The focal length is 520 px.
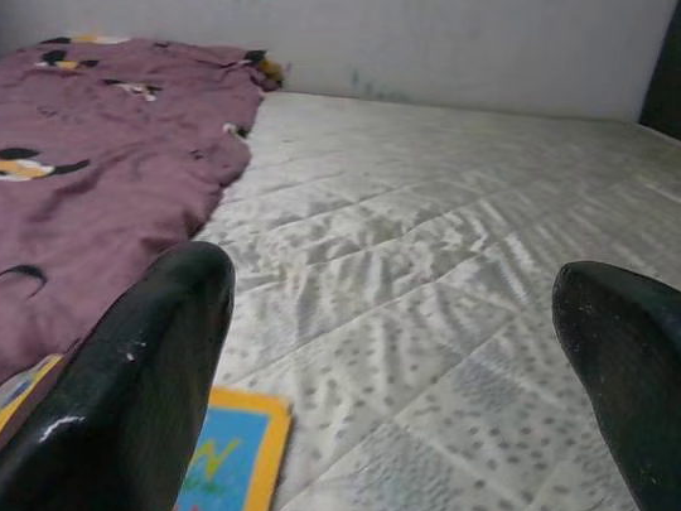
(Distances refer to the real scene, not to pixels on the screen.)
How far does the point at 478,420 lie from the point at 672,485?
298 mm

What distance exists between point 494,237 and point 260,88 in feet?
2.725

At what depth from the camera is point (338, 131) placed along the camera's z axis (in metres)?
1.027

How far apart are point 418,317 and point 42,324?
28.9cm

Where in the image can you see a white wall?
(397, 3)

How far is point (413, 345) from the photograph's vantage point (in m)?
0.419

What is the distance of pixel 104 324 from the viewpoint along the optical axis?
6.9 cm

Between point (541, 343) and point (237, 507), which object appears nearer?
point (237, 507)

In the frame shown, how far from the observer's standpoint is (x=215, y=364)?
9.5 centimetres

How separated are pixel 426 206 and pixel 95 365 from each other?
0.666m

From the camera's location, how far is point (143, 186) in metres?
0.620

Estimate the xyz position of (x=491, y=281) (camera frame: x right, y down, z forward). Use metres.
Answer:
(0.157, 0.027, 0.526)

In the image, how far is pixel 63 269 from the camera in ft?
1.403

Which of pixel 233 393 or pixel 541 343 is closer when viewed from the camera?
pixel 233 393

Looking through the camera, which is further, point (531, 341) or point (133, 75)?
point (133, 75)

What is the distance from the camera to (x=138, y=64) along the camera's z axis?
116.8 centimetres

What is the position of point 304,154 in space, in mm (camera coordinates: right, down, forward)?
(-59, -171, 864)

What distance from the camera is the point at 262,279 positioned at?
19.48 inches
